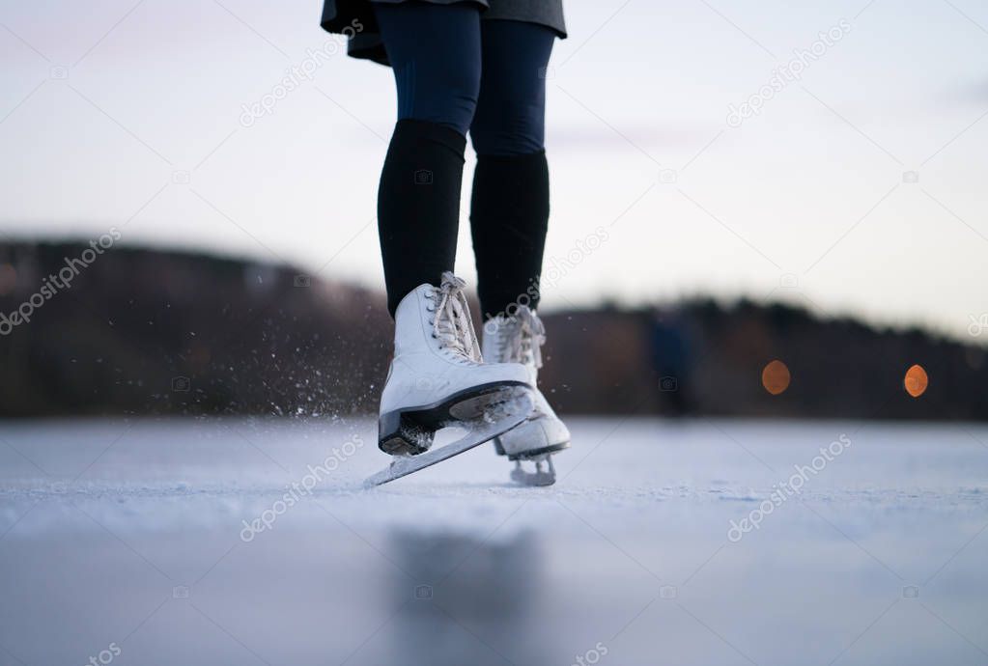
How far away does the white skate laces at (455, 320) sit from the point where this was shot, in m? The depth is 2.129 m.
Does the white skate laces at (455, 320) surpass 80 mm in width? No.
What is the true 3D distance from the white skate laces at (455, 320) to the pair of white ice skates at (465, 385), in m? They're about 0.177 m apart.
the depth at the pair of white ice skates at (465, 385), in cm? The camera is 197.5 cm from the pair of white ice skates at (465, 385).
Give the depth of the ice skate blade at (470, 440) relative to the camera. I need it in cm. About 197.5 cm.
